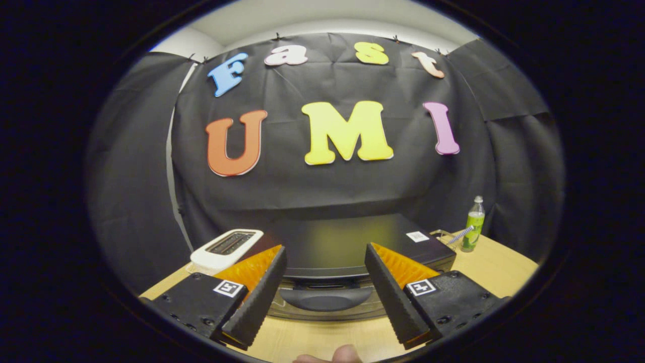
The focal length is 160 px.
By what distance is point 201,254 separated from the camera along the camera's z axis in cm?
22.4

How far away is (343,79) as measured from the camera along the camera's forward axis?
59.1 centimetres

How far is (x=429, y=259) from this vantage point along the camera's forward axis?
159 mm

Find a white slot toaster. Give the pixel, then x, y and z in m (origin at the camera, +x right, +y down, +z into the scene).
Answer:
(226, 248), at (-0.221, 0.163, 0.274)

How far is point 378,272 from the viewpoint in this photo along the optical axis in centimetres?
10.2

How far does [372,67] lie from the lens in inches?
23.09

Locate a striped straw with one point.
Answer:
[459, 236]

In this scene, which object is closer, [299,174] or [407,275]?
[407,275]

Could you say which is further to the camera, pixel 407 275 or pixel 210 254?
pixel 210 254

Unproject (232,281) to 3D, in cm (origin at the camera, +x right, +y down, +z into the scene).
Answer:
(-6.2, 7.3, 7.2)

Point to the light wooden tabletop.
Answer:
(496, 270)

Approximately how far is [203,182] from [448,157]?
111.4cm

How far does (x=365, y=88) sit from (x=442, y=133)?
0.43 metres

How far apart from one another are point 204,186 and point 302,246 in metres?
0.59

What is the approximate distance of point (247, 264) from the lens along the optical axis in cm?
10.1

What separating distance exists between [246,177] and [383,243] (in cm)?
54.4

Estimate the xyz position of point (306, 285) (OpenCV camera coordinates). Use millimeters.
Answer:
(-26, 146, 163)

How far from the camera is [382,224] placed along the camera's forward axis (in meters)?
0.33

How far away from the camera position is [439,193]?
1.966ft

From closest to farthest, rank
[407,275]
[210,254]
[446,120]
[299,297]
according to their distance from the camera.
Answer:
[407,275] < [299,297] < [210,254] < [446,120]
